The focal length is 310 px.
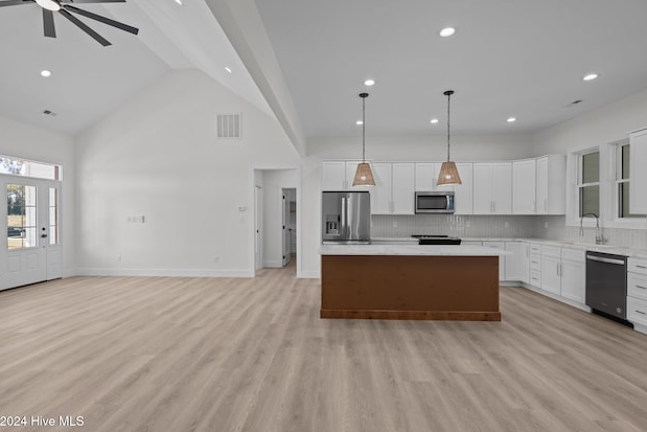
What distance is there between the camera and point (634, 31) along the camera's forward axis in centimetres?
280

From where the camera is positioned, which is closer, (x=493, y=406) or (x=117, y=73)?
(x=493, y=406)

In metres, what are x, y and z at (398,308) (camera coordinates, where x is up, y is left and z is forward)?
(-1.18, -0.96, 4.00)

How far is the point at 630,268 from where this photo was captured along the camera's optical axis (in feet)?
11.9

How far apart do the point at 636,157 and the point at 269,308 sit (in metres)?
5.15

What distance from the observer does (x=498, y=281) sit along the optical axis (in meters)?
3.97

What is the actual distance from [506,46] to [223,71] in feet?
10.0

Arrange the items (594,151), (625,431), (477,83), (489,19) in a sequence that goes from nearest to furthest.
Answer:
(625,431) < (489,19) < (477,83) < (594,151)

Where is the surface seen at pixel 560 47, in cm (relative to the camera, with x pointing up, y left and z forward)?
(164, -231, 307)

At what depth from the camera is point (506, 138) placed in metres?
6.38

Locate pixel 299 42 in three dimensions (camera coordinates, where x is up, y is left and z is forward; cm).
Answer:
(165, 23, 300)

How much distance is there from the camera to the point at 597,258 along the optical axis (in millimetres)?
4096

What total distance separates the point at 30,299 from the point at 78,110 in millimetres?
3681

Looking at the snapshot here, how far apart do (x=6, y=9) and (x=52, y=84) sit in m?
1.48

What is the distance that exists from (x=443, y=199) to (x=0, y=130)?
8.01m

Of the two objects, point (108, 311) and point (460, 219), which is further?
point (460, 219)

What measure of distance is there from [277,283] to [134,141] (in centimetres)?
441

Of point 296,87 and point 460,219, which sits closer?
point 296,87

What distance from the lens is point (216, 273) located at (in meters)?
6.71

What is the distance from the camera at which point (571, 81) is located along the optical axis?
385 centimetres

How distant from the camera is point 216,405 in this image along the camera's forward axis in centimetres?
216

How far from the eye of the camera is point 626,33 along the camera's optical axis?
284cm

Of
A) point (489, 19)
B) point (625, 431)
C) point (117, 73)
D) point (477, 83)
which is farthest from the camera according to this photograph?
point (117, 73)
